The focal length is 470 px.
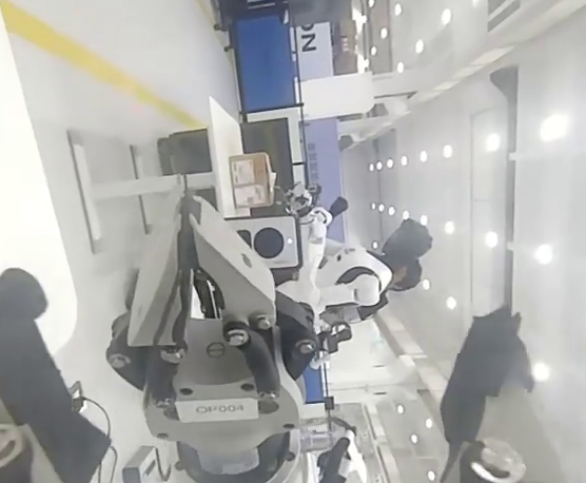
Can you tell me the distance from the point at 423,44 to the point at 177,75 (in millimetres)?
4453

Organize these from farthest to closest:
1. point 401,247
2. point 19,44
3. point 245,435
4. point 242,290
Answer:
1. point 401,247
2. point 19,44
3. point 245,435
4. point 242,290

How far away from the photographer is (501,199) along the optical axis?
20.219 ft

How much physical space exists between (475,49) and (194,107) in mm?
3798

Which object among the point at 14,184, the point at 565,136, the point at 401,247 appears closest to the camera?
the point at 14,184

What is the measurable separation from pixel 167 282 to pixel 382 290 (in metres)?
2.108

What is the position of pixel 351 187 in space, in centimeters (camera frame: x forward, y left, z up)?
(706.1, -81.1, 69.1)

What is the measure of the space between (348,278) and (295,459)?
195.5 cm

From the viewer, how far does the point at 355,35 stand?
6784mm

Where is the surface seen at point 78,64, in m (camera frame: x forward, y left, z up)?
(2.133, 0.939, 0.733)

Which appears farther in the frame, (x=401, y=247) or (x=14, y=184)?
(x=401, y=247)

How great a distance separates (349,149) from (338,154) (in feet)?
1.669

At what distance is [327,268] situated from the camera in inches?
89.74

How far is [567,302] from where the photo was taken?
5.277 meters

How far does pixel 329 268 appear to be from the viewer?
7.461 ft

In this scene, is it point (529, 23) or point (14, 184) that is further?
point (529, 23)

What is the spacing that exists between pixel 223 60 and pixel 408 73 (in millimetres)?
2600

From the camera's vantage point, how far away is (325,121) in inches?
262.58

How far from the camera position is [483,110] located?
21.380 feet

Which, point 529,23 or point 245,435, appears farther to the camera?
point 529,23

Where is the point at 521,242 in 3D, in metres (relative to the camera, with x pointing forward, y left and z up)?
(5.938, -2.730, -0.088)

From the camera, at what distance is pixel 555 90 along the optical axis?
558.5 centimetres

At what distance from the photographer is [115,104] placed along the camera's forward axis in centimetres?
249.1
